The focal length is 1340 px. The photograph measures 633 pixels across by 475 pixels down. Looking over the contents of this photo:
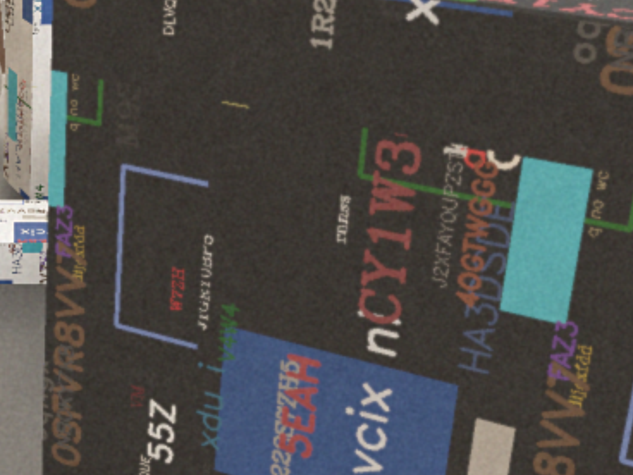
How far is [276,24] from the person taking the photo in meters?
0.267

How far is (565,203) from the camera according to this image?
25.8 centimetres

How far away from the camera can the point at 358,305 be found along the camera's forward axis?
280 mm

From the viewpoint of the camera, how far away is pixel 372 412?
11.30 inches

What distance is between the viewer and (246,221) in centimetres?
28.4

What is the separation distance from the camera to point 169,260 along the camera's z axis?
0.294m

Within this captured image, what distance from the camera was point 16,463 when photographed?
590mm
